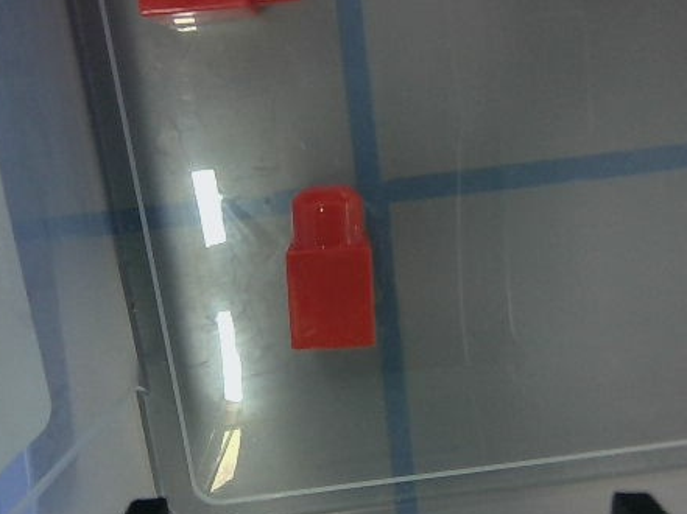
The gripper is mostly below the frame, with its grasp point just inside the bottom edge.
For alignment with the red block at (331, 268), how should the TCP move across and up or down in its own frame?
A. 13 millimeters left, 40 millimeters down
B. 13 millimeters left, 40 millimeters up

B.

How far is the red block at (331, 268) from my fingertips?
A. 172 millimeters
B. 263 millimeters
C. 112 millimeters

C.

